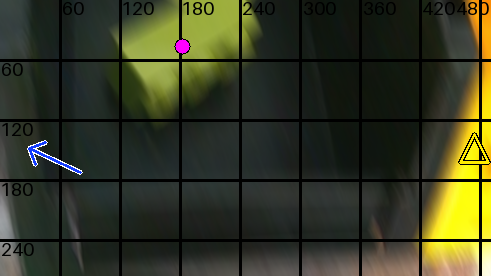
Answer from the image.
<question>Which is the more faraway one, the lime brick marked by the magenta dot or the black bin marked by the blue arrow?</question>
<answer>lime brick</answer>
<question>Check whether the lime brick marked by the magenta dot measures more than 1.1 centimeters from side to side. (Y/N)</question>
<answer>Y</answer>
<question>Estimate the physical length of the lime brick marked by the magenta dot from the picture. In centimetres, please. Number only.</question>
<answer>5.6</answer>
